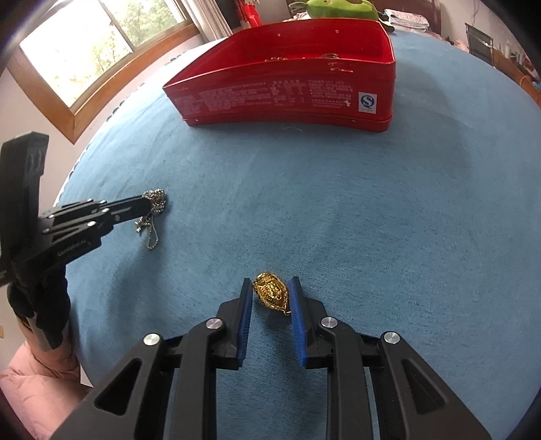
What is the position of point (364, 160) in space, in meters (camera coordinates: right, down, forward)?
(0.074, -0.056, 0.145)

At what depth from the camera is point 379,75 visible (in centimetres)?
10.3

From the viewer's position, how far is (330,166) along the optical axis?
15.1cm

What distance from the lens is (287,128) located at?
0.180 m

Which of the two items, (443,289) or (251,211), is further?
(251,211)

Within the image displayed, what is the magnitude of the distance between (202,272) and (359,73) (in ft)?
0.620

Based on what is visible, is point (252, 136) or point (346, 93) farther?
point (252, 136)

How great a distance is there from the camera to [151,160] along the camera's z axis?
0.227m

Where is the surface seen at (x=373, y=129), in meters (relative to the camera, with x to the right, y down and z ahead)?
(0.091, -0.090, 0.152)

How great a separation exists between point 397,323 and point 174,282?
16.0 cm

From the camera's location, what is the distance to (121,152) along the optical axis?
0.923ft

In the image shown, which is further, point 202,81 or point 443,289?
point 202,81

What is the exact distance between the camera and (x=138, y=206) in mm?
167

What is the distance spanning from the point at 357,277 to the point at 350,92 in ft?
0.451

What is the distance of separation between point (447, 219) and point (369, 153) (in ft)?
0.266

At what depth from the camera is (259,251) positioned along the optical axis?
140 millimetres

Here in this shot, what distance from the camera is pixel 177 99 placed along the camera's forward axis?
0.192 meters

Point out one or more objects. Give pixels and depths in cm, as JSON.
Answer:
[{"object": "gold pendant", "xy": [270, 293], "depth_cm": 12.0}]
